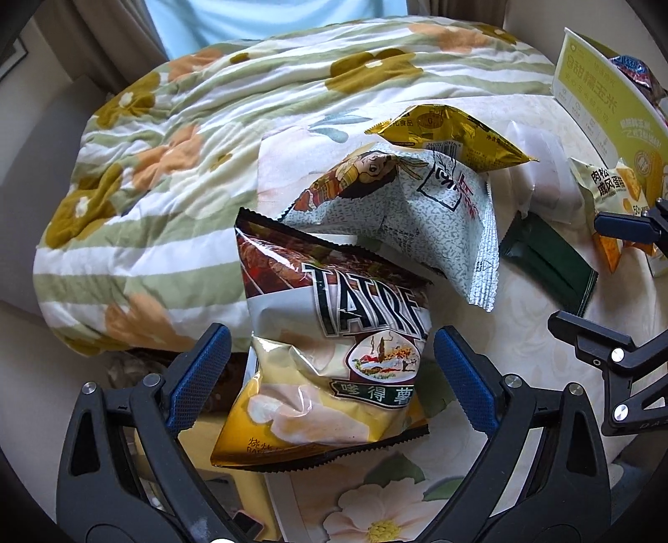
[request] Guess how far the spot at [443, 226] is from the lens.
A. 103 millimetres B. 464 millimetres C. 984 millimetres D. 218 millimetres
[reply] A
[request] Guess how far the spot at [331, 286] is from the lens.
A. 106 millimetres B. 50 millimetres C. 24 millimetres
[reply] A
[request] Guess how far the spot at [465, 244] is from the lens.
A. 66 millimetres B. 101 millimetres
[reply] B
[request] Guess how far the spot at [239, 52] is from the lens.
A. 658 millimetres B. 1023 millimetres C. 423 millimetres
[reply] A
[request] Guess how far the spot at [494, 267] is from the lens.
A. 100 millimetres B. 567 millimetres C. 178 millimetres D. 318 millimetres
[reply] A
